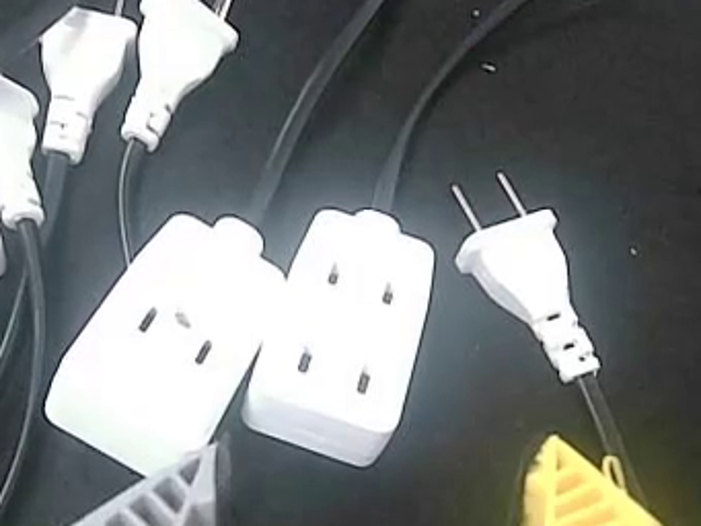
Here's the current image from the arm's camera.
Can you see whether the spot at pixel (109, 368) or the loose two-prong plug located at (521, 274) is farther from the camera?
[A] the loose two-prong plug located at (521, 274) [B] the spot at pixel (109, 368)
A
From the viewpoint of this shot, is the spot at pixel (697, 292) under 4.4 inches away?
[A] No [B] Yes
A
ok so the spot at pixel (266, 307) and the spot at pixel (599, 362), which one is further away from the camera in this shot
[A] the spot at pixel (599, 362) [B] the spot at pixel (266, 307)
A
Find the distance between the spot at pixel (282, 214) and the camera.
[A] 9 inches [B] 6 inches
A
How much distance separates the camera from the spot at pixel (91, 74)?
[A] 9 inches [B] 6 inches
A
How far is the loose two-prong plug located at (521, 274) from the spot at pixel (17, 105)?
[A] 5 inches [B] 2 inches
A
